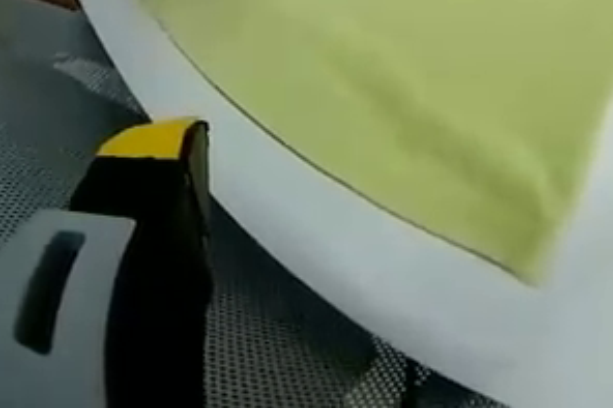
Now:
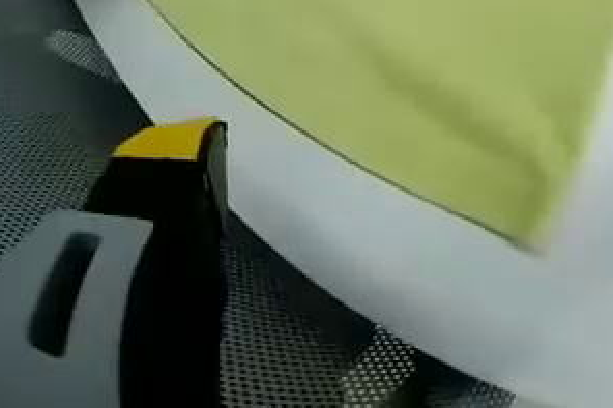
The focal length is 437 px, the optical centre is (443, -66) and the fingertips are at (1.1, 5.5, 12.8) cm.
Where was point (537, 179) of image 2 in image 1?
[534, 219]
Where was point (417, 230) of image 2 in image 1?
[420, 257]
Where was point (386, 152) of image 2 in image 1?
[391, 186]
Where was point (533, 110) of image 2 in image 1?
[532, 156]
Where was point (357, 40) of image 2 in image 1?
[367, 81]
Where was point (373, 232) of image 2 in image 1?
[379, 258]
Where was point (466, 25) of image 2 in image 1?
[472, 76]
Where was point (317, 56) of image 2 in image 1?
[330, 97]
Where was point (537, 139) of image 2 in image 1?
[536, 182]
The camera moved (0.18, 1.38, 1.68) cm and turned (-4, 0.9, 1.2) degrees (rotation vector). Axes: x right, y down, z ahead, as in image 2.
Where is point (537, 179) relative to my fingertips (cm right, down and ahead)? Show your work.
In image 1: (534, 219)
Lens distortion: too large to triangulate
Depth by eye ≈ 13.7 cm
Right of the camera ≈ 3.4 cm
Down from the camera ≈ 8.8 cm
From the fingertips = (right, down, depth) - fingertips = (3.4, 8.8, 13.7) - (1.1, 5.5, 12.8) = (2.3, 3.3, 0.9) cm
Between the fingers? no
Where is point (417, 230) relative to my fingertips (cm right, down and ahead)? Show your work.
In image 1: (420, 257)
Lens distortion: too large to triangulate
Depth by eye ≈ 13.4 cm
Right of the camera ≈ -1.0 cm
Down from the camera ≈ 10.9 cm
From the fingertips = (right, down, depth) - fingertips = (-1.0, 10.9, 13.4) - (1.1, 5.5, 12.8) = (-2.1, 5.4, 0.6) cm
Between the fingers? no
